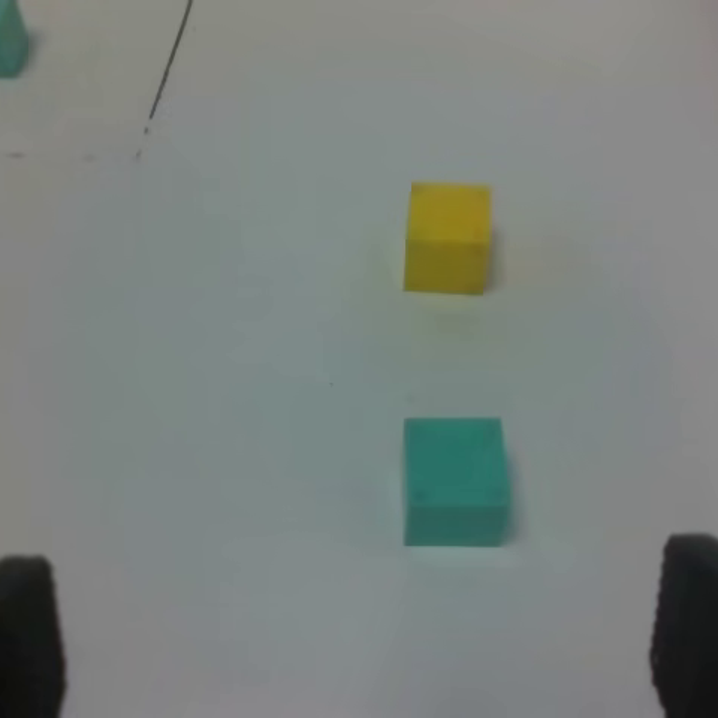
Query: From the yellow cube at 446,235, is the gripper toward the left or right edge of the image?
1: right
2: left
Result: 2
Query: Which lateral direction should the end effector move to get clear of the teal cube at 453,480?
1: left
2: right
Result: 1
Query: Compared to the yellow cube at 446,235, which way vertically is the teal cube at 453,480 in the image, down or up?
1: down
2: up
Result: 1
